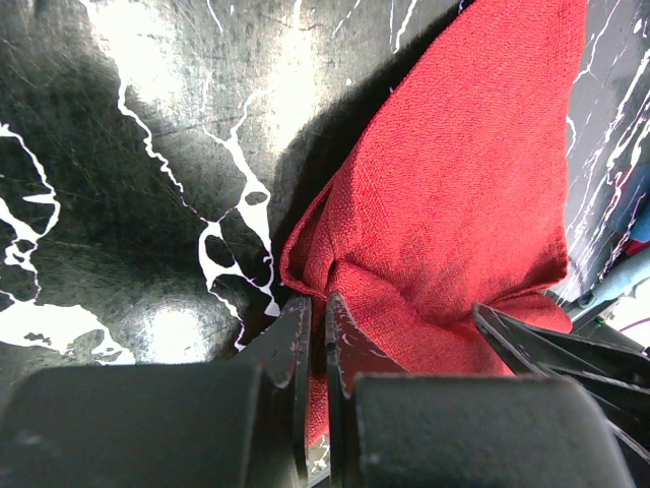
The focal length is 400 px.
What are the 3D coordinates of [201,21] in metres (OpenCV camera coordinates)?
(-0.027, -0.050, 0.086)

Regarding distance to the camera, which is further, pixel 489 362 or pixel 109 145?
pixel 489 362

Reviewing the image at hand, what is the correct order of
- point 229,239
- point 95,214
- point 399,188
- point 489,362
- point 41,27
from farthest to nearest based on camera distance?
point 489,362
point 399,188
point 229,239
point 95,214
point 41,27

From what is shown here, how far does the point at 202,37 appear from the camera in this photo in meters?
0.088

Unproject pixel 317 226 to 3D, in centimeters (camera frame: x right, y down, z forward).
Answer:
(-0.3, -0.7, 13.3)

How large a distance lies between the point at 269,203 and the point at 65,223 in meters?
0.054

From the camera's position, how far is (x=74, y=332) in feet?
0.345

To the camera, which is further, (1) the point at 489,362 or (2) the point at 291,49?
(1) the point at 489,362

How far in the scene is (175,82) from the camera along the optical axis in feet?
0.293

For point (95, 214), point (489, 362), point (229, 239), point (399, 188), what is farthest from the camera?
point (489, 362)

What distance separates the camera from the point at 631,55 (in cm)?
21.8

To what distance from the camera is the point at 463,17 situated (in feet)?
0.418

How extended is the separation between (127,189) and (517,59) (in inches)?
5.97

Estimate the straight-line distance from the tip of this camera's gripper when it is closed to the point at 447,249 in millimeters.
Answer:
81

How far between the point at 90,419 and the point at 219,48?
0.279 ft

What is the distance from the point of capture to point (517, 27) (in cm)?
14.7

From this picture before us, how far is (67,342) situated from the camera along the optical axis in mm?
105

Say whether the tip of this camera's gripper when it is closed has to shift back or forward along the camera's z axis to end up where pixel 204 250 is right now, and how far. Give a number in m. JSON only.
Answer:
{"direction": "back", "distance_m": 0.033}

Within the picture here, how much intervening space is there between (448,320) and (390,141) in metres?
0.130

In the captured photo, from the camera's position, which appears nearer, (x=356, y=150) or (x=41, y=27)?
(x=41, y=27)

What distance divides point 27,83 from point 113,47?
0.017 metres

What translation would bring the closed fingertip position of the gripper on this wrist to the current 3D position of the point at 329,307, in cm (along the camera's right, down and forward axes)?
(0.3, 0.0, -2.0)

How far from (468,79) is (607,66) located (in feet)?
0.393

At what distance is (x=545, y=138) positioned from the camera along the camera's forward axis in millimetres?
204

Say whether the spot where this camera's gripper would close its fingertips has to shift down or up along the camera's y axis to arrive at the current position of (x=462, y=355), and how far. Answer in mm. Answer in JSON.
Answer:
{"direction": "down", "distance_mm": 37}

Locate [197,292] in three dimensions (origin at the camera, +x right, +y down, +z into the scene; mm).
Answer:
(-40, 14, 123)

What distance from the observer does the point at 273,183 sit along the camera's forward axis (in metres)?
0.119
